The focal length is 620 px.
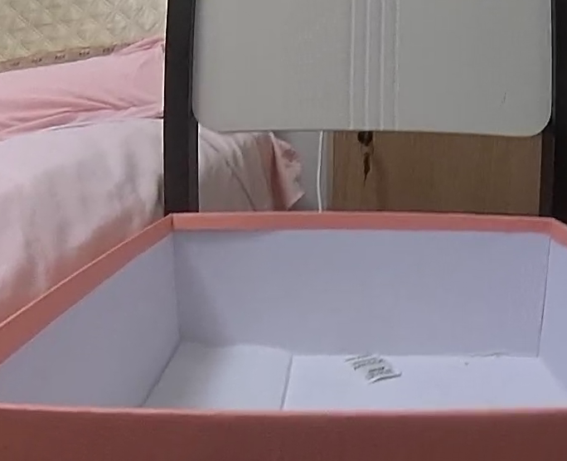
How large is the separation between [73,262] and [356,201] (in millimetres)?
649

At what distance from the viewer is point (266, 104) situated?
1.648 ft

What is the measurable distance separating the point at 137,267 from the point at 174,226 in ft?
0.278

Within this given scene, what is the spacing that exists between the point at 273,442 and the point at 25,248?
0.207 m

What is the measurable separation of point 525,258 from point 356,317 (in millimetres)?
141

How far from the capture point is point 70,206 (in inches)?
14.90

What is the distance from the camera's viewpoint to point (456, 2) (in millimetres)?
476

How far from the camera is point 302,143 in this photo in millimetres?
1231

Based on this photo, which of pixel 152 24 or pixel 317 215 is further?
pixel 152 24

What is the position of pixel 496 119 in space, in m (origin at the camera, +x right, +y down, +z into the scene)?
(0.170, -0.095, 0.483)

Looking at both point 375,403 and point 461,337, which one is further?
point 461,337

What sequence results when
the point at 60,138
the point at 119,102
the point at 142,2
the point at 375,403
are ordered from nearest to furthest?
the point at 375,403, the point at 60,138, the point at 119,102, the point at 142,2

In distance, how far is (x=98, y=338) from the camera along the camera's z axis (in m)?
0.329

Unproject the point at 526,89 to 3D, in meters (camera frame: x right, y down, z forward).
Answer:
(0.195, -0.122, 0.477)

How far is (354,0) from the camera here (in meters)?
0.485

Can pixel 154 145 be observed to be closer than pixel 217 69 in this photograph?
No

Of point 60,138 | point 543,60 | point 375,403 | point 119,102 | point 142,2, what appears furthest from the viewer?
point 142,2

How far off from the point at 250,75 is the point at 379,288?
0.202 meters

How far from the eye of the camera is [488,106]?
1.585 feet

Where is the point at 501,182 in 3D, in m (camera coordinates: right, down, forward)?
(0.339, -0.082, 0.941)

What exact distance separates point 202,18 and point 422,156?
1.712 ft

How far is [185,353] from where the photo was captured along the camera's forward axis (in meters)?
0.477

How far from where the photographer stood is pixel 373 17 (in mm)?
485
